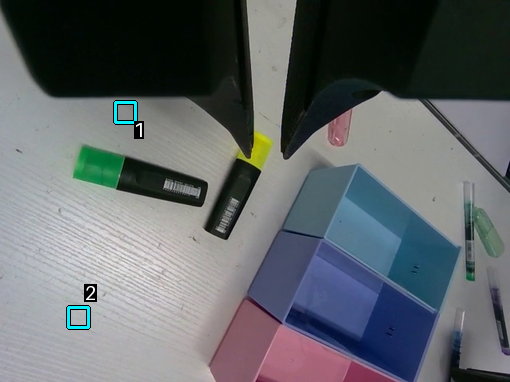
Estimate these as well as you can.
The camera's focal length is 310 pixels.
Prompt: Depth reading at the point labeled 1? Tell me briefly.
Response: Its depth is about 10.2 inches.

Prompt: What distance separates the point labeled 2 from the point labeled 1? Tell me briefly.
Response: Best guess: 6.7 inches.

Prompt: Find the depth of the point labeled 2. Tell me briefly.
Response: It's about 9.6 inches away.

